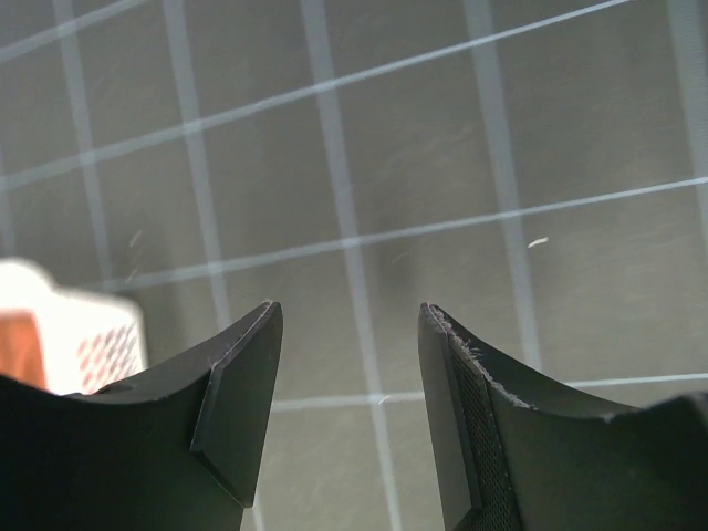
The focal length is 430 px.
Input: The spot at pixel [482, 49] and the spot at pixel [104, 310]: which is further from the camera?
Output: The spot at pixel [104, 310]
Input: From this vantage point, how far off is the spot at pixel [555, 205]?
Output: Roughly 25.8 cm
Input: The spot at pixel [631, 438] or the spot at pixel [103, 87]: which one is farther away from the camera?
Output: The spot at pixel [103, 87]
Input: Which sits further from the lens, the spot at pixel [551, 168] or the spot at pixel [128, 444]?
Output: The spot at pixel [551, 168]
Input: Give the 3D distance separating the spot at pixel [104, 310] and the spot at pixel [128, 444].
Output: Roughly 31.7 cm
